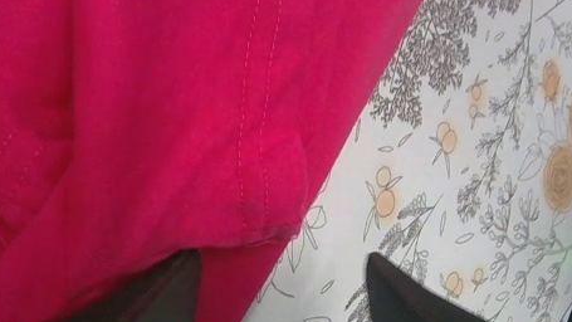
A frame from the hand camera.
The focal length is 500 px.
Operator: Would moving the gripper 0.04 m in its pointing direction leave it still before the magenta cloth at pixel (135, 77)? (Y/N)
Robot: N
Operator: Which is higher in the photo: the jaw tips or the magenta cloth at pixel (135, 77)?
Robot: The magenta cloth at pixel (135, 77)
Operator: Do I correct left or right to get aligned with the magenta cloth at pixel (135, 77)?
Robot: Left!
